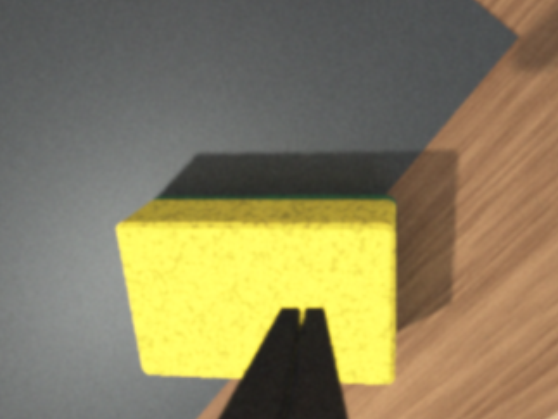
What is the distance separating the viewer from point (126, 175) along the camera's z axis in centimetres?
25.7

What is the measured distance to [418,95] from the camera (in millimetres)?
217

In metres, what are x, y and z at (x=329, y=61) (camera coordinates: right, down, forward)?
(0.021, -0.060, 0.221)

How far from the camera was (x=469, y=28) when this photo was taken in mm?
205

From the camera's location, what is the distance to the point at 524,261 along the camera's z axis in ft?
0.757

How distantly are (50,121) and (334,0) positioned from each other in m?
0.136

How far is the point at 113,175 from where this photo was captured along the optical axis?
0.847ft

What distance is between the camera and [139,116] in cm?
24.6

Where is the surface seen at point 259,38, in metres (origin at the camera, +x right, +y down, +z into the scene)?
(-0.007, -0.069, 0.224)

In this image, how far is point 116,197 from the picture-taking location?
26.2cm

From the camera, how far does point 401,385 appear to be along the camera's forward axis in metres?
0.264
